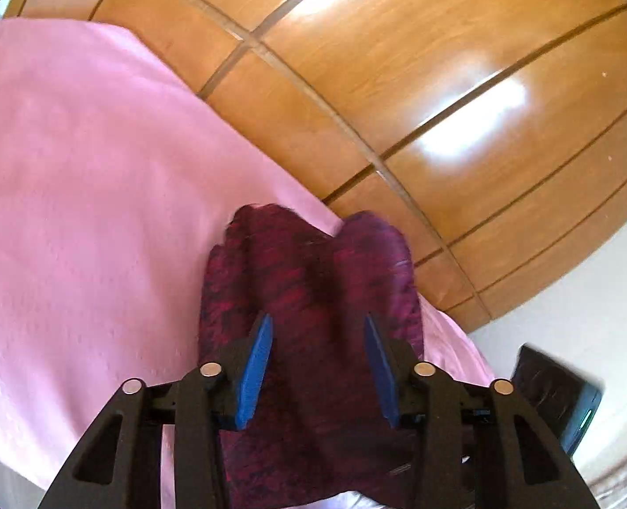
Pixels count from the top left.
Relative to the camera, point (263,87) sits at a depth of 51.3 cm.
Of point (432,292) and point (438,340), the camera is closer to point (438,340).
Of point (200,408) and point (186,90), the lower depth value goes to point (200,408).
